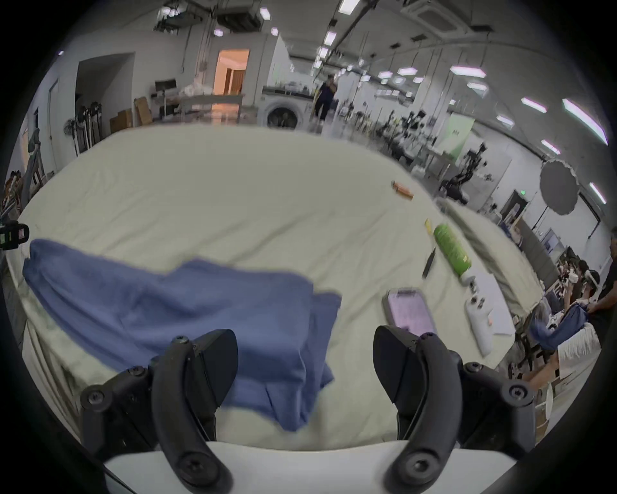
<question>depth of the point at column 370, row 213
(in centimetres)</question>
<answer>42.8 centimetres</answer>
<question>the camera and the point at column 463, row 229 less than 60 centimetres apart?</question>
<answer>no</answer>
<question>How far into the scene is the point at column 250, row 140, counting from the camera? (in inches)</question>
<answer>25.8 inches</answer>
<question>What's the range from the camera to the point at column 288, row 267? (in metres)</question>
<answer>0.266 metres</answer>
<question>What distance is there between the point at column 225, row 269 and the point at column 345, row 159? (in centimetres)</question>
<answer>68.8 centimetres</answer>
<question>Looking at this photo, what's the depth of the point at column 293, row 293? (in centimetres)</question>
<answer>22.4 centimetres</answer>
